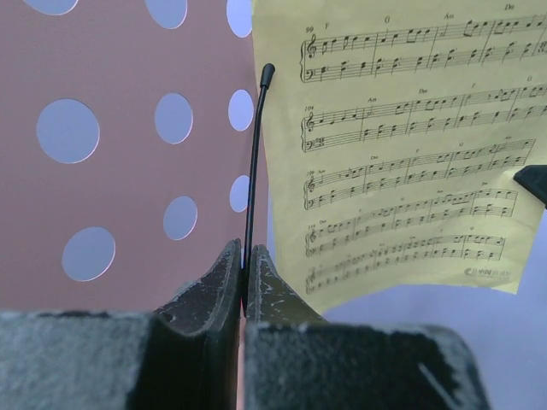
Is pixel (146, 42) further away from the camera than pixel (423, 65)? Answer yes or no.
No

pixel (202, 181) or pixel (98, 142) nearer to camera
Pixel (98, 142)

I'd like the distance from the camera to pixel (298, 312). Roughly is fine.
Approx. 8 cm

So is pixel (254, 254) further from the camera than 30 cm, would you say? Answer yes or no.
No

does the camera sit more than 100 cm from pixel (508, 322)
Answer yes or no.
No

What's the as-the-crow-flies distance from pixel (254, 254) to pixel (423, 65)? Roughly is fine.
Approx. 15 cm

